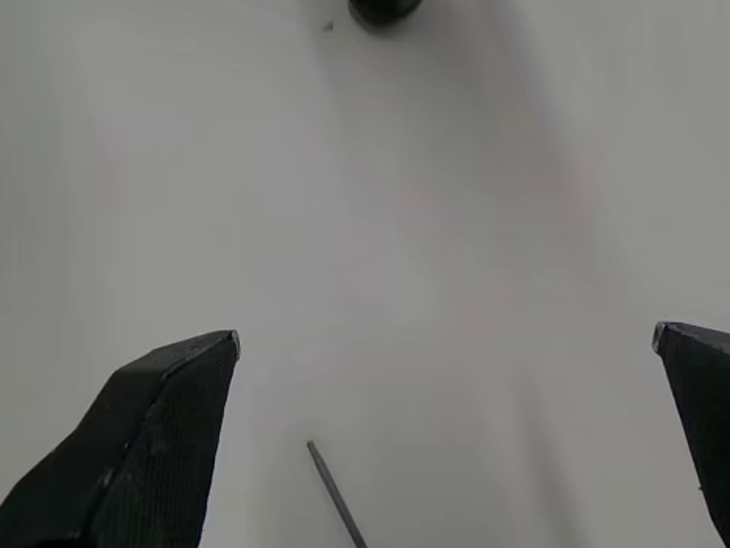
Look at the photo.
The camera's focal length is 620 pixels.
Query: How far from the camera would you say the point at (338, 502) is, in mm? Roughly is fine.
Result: 213mm
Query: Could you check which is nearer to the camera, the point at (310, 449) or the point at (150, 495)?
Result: The point at (150, 495)
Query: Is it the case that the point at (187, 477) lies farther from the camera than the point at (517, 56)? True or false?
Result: False
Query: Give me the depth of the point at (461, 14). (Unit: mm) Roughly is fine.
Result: 294mm
